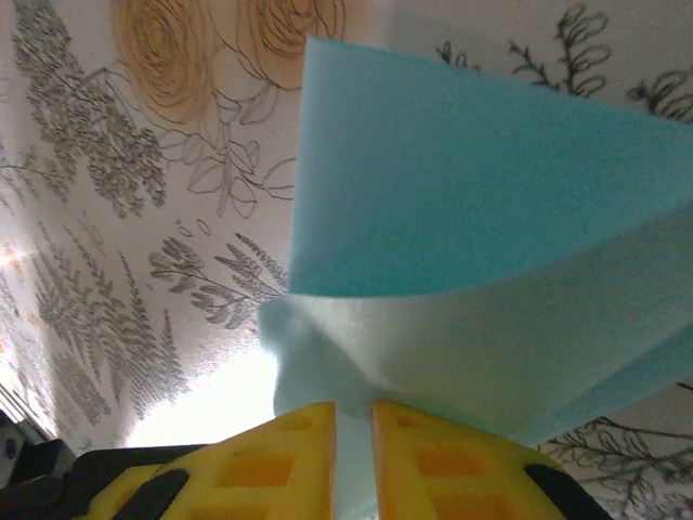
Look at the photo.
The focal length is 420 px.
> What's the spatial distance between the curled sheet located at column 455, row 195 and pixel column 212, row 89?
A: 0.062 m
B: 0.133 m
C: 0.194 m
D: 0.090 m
A: 0.062 m
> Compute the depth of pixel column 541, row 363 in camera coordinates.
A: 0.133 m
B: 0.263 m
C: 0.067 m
C: 0.067 m
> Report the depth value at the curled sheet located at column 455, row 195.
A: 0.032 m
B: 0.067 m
B: 0.067 m
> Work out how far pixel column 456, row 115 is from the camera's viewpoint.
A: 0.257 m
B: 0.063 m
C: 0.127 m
B: 0.063 m
